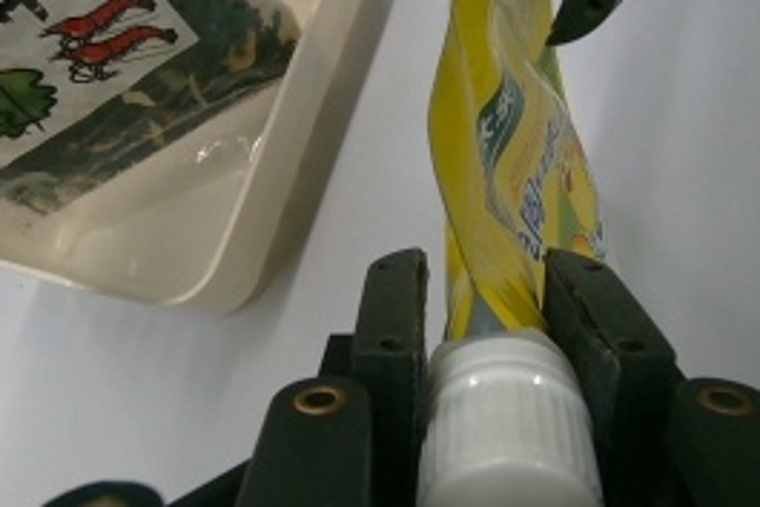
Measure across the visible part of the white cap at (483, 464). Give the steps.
True size ~ 2.1 cm
Edge pixels: (421, 473), (591, 449)
Size in pixels = sqrt((591 - 421)**2 + (473 - 449)**2) = 172 px
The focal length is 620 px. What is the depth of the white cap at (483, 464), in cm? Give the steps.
Depth = focal length * true size / size in pixels = 620 * 2.1 / 172 = 7.6 cm
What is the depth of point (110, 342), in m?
0.311
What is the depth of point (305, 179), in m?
0.312
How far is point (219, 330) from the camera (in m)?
0.299
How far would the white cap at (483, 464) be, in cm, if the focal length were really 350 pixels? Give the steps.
Depth = focal length * true size / size in pixels = 350 * 2.1 / 172 = 4.3 cm
